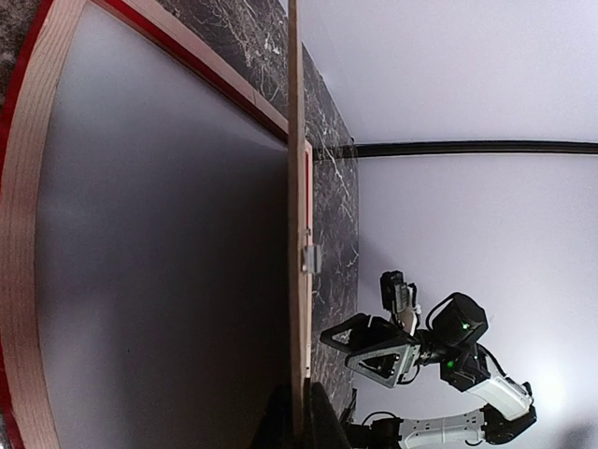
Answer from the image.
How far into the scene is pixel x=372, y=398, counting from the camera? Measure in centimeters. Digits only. 84.8
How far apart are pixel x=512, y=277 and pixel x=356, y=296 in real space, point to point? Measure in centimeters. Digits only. 47.3
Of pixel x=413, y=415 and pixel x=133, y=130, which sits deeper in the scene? pixel x=413, y=415
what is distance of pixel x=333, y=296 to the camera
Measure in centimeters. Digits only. 56.6
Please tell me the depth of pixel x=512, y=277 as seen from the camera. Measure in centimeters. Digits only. 76.7
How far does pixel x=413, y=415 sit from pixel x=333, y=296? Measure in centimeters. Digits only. 58.1
